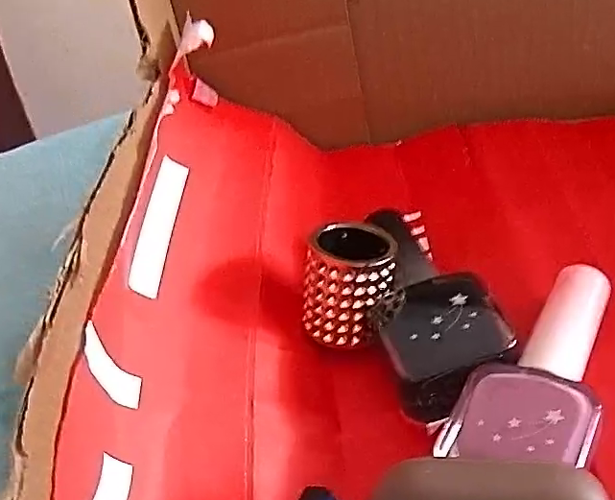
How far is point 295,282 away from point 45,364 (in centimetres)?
9.5

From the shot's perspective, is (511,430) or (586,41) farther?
(586,41)

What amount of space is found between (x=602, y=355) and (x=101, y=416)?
0.14 meters

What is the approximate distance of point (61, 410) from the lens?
11.2 cm

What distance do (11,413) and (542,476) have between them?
192 mm

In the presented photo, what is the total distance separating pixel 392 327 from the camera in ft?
0.52

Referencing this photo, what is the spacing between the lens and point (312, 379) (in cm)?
16.6

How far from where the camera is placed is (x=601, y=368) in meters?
0.15

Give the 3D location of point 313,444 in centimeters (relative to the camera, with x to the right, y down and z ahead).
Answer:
(0.0, 5.0, 15.0)

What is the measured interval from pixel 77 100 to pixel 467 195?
53.13 inches

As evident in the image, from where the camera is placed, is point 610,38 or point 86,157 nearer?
point 610,38

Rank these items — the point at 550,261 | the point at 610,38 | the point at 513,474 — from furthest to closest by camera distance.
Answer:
the point at 610,38
the point at 550,261
the point at 513,474

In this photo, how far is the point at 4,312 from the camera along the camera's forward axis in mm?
250

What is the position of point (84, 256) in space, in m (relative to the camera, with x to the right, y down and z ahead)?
(-0.055, 0.000, 0.138)

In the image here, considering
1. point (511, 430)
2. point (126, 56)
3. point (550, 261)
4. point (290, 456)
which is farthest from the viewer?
point (126, 56)

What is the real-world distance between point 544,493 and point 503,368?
4.6 cm

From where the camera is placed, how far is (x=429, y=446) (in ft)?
0.48

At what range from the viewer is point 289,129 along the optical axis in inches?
10.16

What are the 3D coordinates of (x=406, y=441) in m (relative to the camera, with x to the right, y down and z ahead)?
(0.025, 0.051, 0.150)

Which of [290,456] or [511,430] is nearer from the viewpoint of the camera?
[511,430]

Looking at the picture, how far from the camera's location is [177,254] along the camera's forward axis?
0.18 meters

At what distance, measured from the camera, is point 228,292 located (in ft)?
0.59

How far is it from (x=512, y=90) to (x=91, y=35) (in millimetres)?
1250
